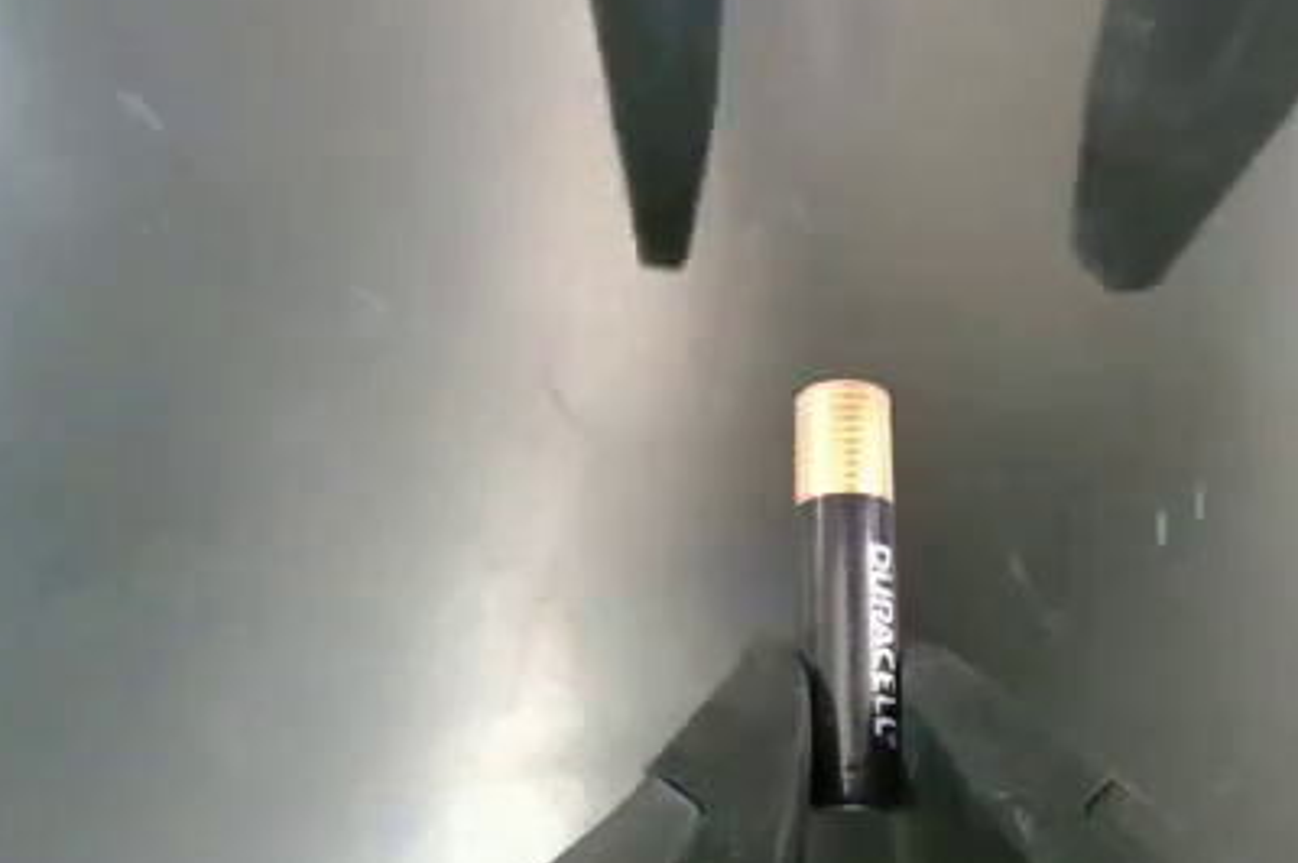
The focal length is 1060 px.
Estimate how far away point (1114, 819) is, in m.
0.068
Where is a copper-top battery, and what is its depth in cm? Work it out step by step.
Location: (845, 575)
Endpoints: (840, 380), (856, 802)
Size in pixels = sqrt((856 - 840)^2 + (802 - 380)^2) = 422 px
Physical size ≈ 4.4 cm
Distance from the camera = focal length * physical size / size in pixels = 1060 * 4.4 / 422 = 11.1 cm
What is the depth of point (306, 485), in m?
0.165
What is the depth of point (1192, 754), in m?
0.145
